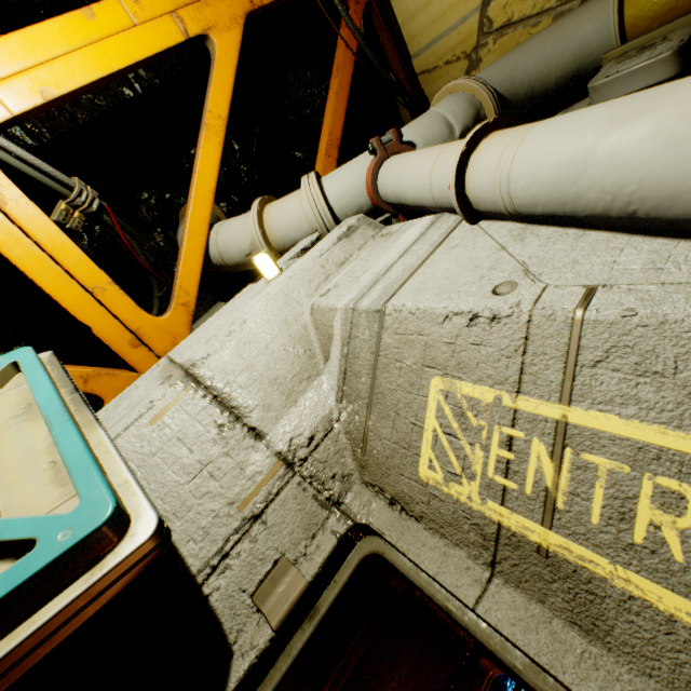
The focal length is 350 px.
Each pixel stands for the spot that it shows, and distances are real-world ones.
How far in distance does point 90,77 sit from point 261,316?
2.45 metres

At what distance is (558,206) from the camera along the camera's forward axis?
115 cm

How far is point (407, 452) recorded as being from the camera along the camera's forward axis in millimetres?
1345

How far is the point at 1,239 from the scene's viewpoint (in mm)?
2451

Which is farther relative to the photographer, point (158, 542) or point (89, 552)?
point (158, 542)

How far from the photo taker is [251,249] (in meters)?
3.05

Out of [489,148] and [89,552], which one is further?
[489,148]

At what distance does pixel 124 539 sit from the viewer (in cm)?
111

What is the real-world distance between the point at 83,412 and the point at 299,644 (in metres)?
1.35

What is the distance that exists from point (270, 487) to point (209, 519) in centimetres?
28

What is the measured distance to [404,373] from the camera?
1392mm

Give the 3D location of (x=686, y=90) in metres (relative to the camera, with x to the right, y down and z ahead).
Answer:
(0.78, -0.59, 0.79)

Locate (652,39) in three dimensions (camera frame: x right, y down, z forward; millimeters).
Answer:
(1863, -1857, 2096)

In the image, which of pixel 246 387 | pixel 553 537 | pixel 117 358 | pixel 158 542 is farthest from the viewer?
pixel 117 358

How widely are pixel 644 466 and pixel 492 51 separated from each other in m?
4.84

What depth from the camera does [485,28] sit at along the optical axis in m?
3.79

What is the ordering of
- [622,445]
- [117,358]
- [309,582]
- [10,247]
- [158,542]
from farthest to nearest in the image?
1. [117,358]
2. [10,247]
3. [309,582]
4. [158,542]
5. [622,445]

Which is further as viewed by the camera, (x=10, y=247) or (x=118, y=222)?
(x=118, y=222)

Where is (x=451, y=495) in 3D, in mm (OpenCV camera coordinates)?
(361, 508, 1174)

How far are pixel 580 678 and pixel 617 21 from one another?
3826mm

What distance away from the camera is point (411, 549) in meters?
1.22

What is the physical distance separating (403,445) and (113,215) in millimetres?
3279

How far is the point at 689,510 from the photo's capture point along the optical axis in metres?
0.72
